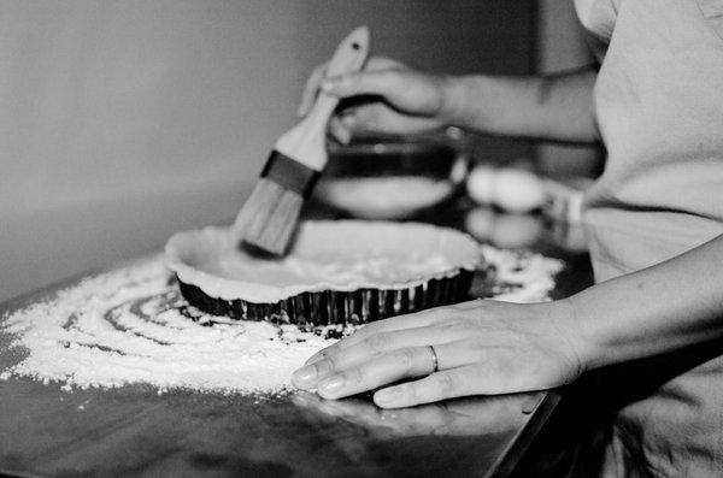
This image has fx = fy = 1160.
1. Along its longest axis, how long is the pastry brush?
19.5 cm
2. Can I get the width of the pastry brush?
4.0 cm
